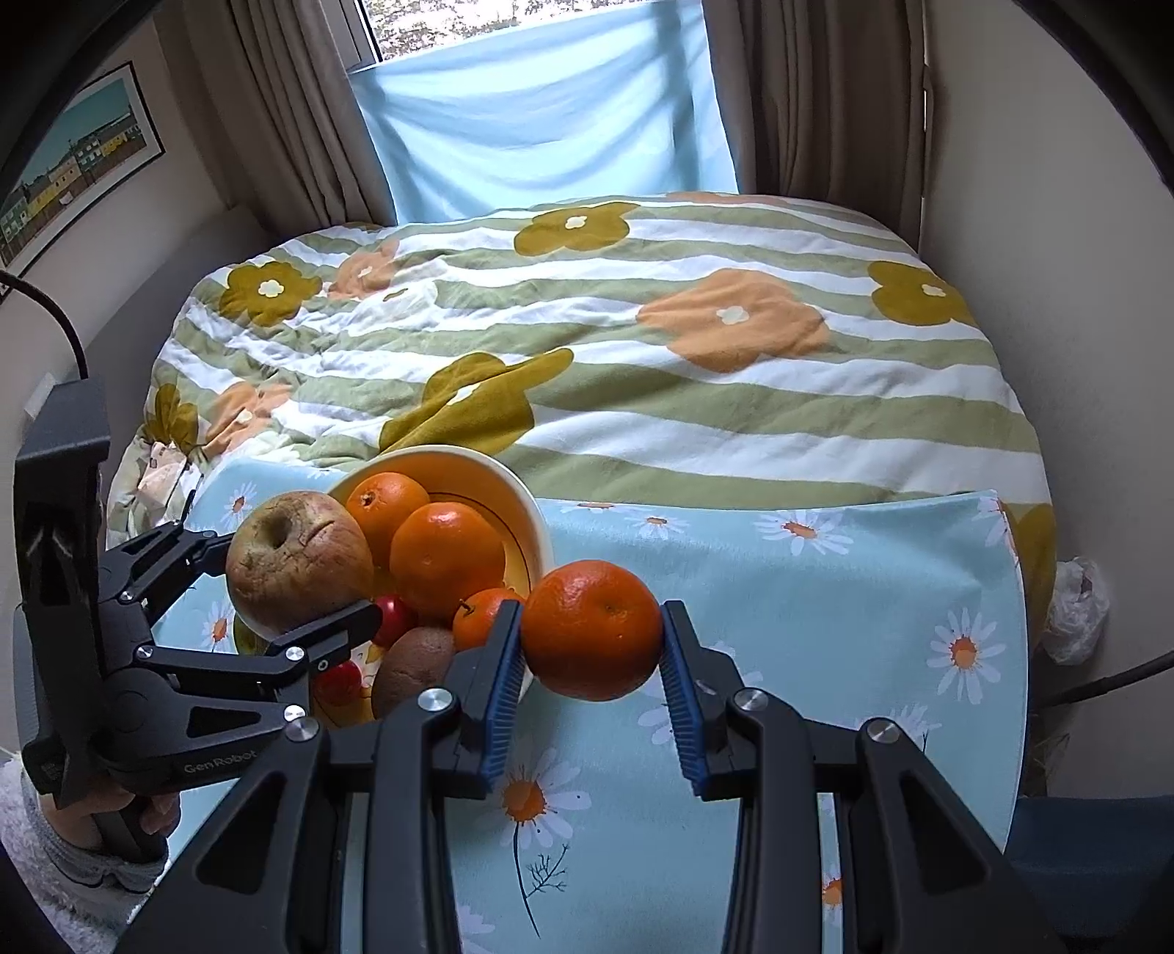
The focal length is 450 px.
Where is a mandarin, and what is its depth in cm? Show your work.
Pixel: (593, 634)
Opposite edges: (521, 630), (662, 630)
Size in the image = 662 - 521 = 141 px
Real size ~ 3.4 cm
Depth = focal length * real size / size in the image = 450 * 3.4 / 141 = 10.9 cm
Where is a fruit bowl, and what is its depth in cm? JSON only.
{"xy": [450, 472], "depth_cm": 26.8}
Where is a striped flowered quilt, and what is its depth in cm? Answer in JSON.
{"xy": [690, 349], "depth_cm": 56.9}
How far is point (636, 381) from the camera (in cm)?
55.3
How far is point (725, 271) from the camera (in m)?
0.675
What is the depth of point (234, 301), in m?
0.838
